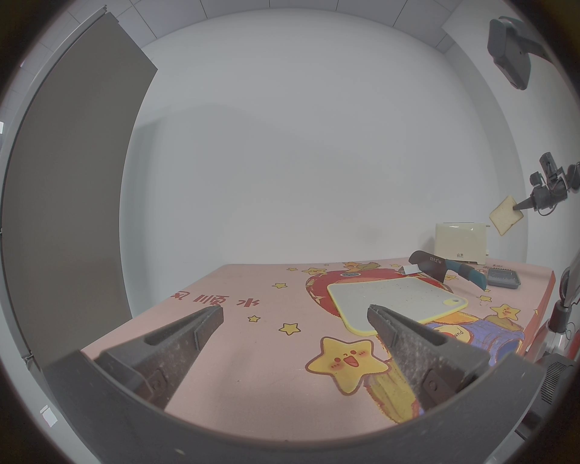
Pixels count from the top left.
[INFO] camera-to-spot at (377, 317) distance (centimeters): 8.3
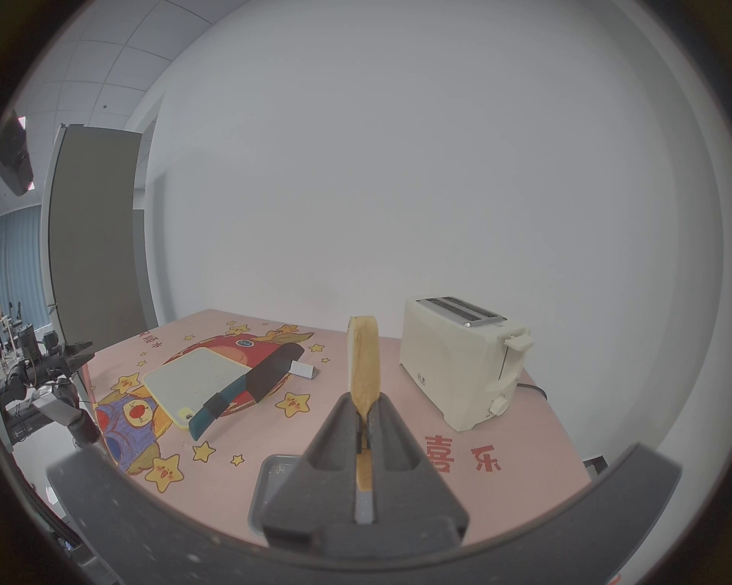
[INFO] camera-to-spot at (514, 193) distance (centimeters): 39.6
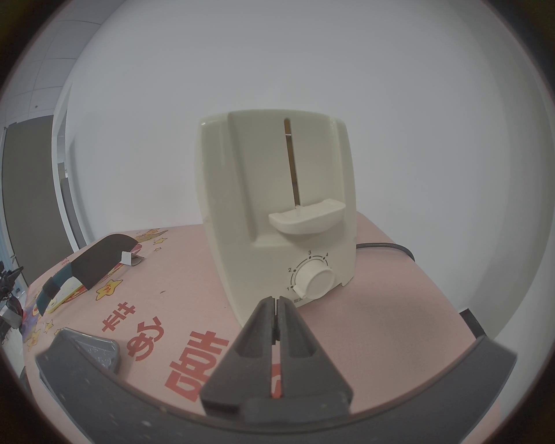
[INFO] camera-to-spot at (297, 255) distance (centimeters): 10.4
